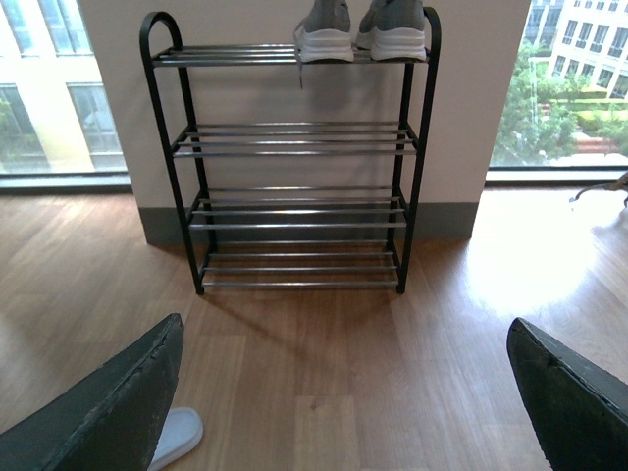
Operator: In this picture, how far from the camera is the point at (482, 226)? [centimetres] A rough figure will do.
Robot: 116
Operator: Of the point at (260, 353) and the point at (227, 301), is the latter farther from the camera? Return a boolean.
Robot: true
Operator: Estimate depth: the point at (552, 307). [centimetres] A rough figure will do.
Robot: 87
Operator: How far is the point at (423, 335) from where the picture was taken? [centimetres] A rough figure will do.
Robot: 80
